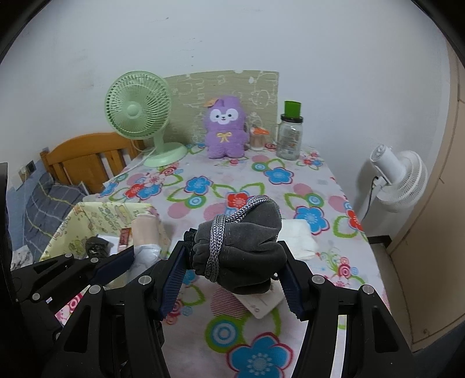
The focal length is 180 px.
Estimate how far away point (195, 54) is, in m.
0.46
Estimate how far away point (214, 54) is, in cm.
46.5
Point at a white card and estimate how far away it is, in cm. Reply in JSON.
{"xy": [259, 305], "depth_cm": 21.3}
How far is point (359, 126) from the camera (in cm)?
56.0
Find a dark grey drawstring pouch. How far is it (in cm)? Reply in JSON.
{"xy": [243, 260], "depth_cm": 9.1}
